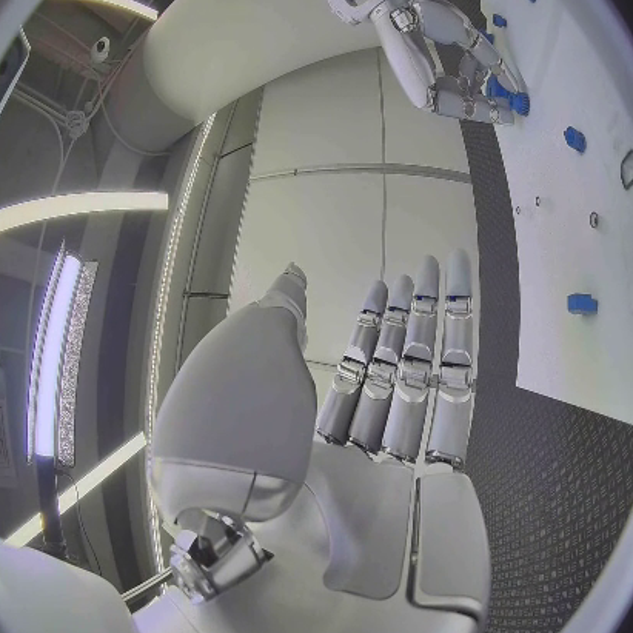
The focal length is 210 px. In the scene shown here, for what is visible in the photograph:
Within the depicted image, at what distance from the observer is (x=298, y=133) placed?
1068 millimetres

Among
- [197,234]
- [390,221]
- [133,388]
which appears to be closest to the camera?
[390,221]

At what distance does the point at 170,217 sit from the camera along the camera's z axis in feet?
4.17

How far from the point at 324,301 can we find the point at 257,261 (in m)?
0.43

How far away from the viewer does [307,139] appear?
1.05 meters

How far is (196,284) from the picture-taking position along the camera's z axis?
1.61 m

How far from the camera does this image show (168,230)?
4.166ft

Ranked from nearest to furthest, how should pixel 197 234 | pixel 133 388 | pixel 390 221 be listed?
pixel 390 221 → pixel 133 388 → pixel 197 234

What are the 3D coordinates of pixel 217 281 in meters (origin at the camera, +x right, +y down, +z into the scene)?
(-0.773, -0.226, 1.530)

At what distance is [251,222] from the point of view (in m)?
1.15

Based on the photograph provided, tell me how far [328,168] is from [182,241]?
1234 millimetres

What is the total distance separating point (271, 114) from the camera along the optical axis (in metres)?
1.13

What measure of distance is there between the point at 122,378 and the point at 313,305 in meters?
1.67

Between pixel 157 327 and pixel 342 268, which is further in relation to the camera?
pixel 157 327

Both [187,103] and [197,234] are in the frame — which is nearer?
[187,103]

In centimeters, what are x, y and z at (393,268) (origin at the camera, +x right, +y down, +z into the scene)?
(34.7, -17.2, 90.6)

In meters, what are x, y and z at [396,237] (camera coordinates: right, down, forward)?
(0.369, -0.289, 0.906)

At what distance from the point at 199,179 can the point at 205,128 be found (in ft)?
1.23

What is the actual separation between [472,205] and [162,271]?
6.289 feet

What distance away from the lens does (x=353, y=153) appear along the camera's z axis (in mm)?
967

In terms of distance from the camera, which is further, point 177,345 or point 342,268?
point 177,345

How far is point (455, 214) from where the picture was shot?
82.3 centimetres

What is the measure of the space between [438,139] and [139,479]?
2763 mm
